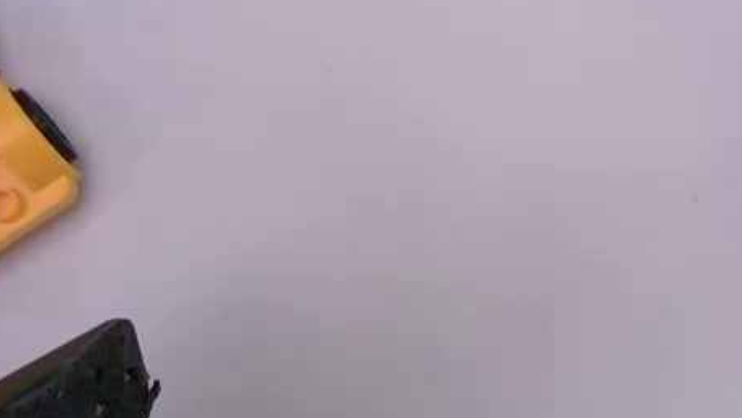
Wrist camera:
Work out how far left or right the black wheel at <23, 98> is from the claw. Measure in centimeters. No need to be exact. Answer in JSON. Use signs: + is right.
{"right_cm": -13}
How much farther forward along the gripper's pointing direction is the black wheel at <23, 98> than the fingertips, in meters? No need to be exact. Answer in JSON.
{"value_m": 0.10}
